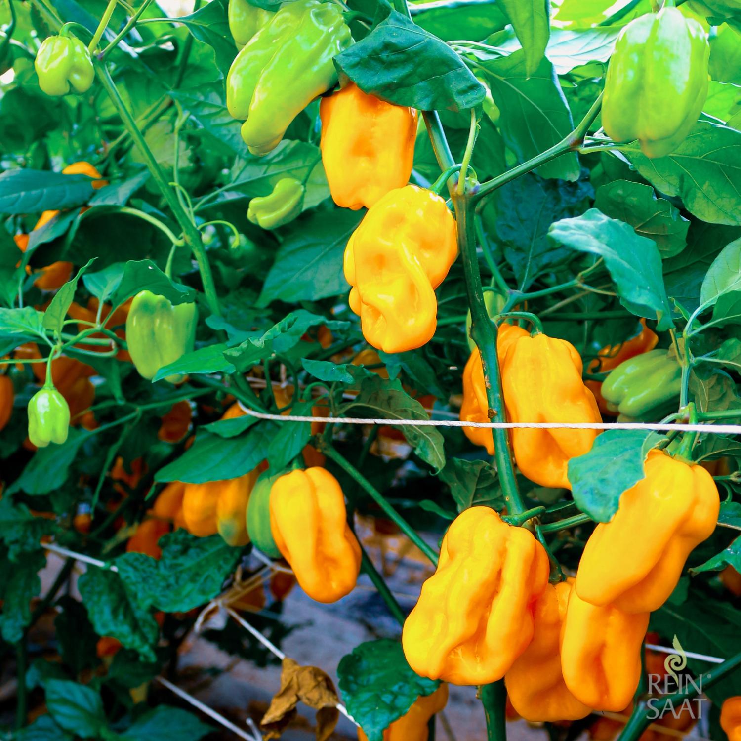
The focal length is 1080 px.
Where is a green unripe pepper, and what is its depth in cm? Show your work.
Pixel: (656, 81)
Edge pixels: (643, 152), (674, 7)
Size in the image = √((674 - 643)² + (152 - 7)²) = 148 px
Actual size ≈ 4.2 cm
Depth = focal length · actual size / size in the image = 1080 · 4.2 / 148 = 30.6 cm
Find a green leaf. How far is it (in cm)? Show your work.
Pixel: (410, 68)
Edge pixels: (346, 49), (485, 93)
Size in the image = √((485 - 346)² + (93 - 49)²) = 146 px
Actual size ≈ 4.6 cm
Depth = focal length · actual size / size in the image = 1080 · 4.6 / 146 = 34.0 cm
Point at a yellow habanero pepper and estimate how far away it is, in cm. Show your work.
Pixel: (477, 601)
Edge pixels: (443, 679), (508, 524)
Size in the image = √((508 - 443)² + (679 - 524)²) = 168 px
Actual size ≈ 5.3 cm
Depth = focal length · actual size / size in the image = 1080 · 5.3 / 168 = 34.1 cm
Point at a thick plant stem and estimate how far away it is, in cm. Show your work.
Pixel: (378, 499)
Edge pixels: (320, 438), (435, 563)
Size in the image = √((435 - 320)² + (563 - 438)²) = 170 px
Actual size ≈ 6.7 cm
Depth = focal length · actual size / size in the image = 1080 · 6.7 / 170 = 42.6 cm
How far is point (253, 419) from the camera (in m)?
0.46
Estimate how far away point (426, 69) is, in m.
0.34
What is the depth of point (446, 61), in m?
0.34
